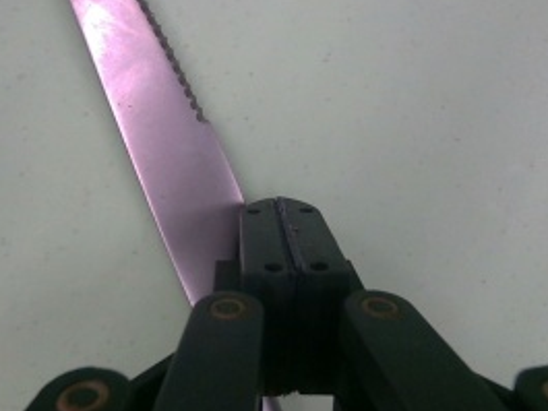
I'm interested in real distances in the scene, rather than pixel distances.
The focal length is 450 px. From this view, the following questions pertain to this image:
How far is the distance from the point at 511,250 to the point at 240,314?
9.8 centimetres

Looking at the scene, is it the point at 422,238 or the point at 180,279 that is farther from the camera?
the point at 422,238

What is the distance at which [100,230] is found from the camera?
107 mm

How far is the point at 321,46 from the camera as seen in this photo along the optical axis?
0.121 m

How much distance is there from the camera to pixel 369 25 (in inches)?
4.90

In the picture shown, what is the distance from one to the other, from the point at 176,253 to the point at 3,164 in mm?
49

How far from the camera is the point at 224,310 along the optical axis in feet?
0.223

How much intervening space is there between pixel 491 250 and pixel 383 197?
36 mm

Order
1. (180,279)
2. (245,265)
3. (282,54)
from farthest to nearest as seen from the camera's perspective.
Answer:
(282,54)
(180,279)
(245,265)

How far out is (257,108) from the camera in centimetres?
11.6

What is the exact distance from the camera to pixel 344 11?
0.123 meters

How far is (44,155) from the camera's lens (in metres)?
0.104

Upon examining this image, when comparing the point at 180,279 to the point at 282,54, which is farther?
the point at 282,54

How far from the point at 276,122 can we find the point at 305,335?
59 millimetres

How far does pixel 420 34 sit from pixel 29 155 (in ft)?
0.357

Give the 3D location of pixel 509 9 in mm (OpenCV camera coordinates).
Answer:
(68, -57, 135)

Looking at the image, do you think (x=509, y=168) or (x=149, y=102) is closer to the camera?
(x=149, y=102)

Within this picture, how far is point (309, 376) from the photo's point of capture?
7.9cm

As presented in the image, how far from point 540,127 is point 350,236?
0.218 feet

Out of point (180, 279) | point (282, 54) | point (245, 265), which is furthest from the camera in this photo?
point (282, 54)

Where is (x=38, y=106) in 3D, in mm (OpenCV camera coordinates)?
(-57, -24, 104)

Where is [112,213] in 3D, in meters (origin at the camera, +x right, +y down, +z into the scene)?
(-0.040, 0.002, 0.107)

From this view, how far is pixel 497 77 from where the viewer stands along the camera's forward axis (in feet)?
0.436
